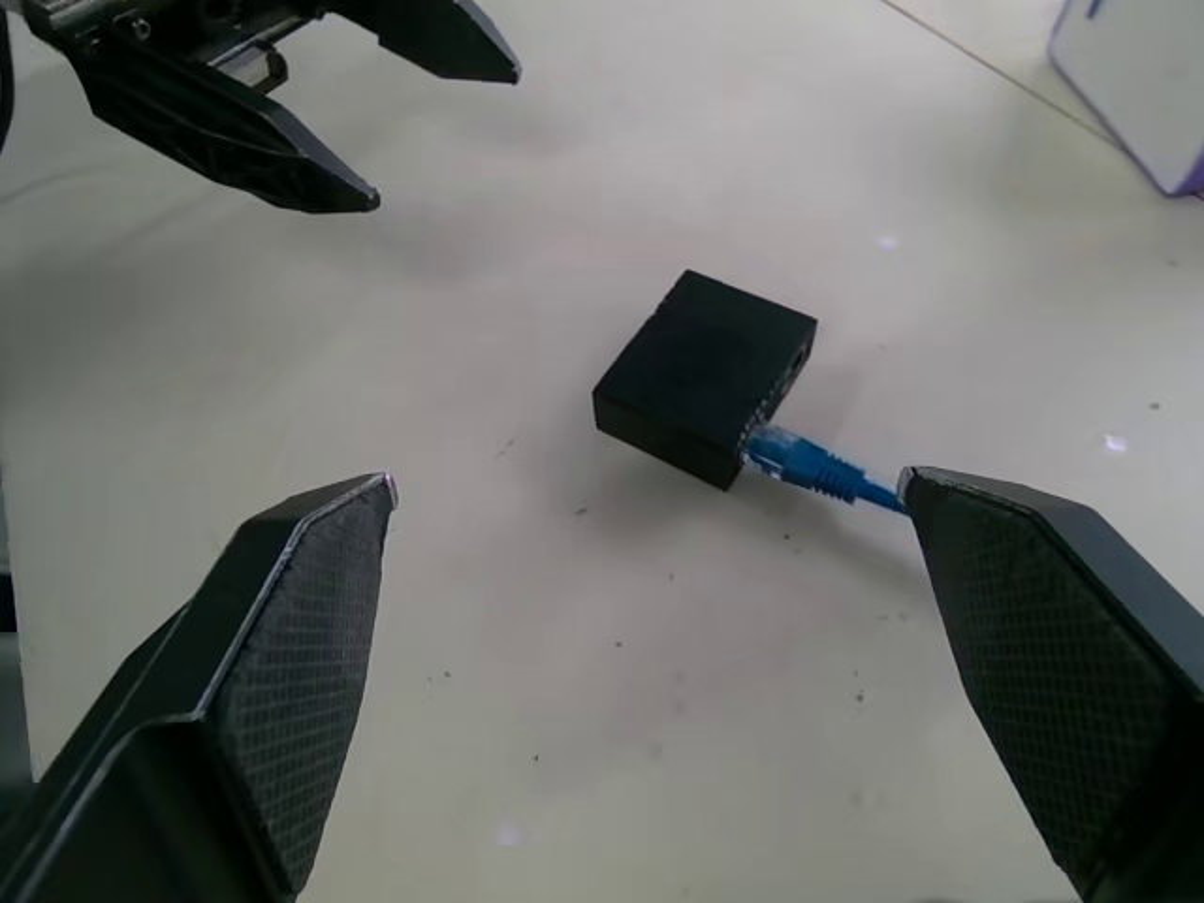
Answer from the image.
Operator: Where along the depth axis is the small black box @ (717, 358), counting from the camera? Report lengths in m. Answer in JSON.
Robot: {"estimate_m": 0.200}
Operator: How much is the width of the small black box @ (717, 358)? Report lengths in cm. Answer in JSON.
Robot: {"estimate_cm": 4.3}
